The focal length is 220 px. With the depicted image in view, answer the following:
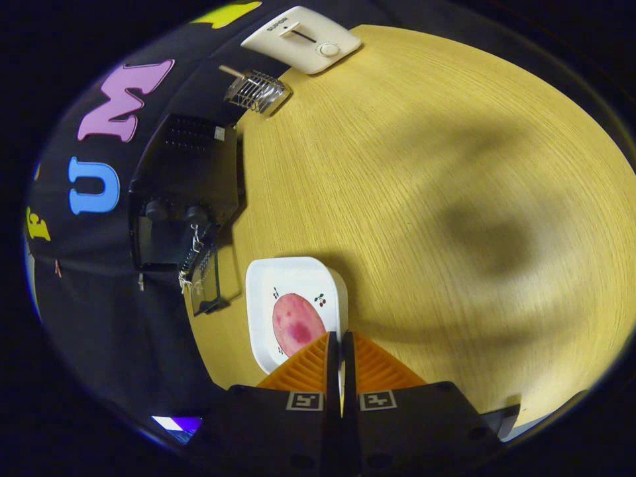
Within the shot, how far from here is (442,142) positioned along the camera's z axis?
0.132 meters

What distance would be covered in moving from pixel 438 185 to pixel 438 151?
3.3cm

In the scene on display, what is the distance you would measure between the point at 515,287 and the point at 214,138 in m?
0.491

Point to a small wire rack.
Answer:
(255, 91)

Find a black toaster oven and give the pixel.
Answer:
[186, 179]

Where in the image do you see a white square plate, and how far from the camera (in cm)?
[265, 291], 24.6 cm

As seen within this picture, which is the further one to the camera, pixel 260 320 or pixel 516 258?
pixel 260 320

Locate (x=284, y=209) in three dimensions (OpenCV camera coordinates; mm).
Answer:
(-41, -41, 258)

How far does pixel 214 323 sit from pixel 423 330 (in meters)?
0.493

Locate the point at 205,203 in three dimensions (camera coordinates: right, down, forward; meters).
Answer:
(-0.164, -0.060, 0.282)

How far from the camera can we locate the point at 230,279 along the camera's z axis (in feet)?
1.177

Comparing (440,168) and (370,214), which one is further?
(370,214)

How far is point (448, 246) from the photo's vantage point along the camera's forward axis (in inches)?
5.24

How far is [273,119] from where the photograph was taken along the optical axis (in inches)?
12.21

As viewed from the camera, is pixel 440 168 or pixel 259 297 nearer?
pixel 440 168

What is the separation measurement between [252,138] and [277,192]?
0.181 metres

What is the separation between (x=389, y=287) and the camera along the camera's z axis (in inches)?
6.42

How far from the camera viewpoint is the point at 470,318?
116 mm

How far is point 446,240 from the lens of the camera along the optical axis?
0.438ft

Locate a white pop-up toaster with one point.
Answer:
(304, 39)

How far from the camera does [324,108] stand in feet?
0.724

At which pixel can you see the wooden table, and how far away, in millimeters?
(444, 199), 134 millimeters
